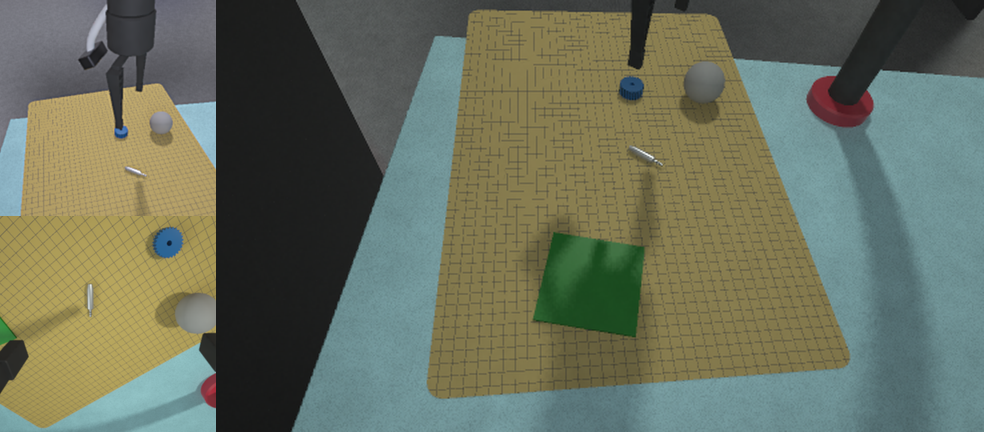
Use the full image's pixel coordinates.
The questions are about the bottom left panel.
<question>Would you say the ball at (197, 313) sits under 110 mm away from the camera? (yes/no)</question>
<answer>No</answer>
<question>which is nearer, pixel (108, 362) or the plug at (90, 298)
Tell me briefly.</question>
<answer>Looks like the plug at (90, 298).</answer>
<question>If you stretched a string from pixel (122, 262) straight to the gear at (172, 244), how long would it be? In mm, please. No need to be exact. Tell me briefly.</question>
<answer>About 65 mm.</answer>
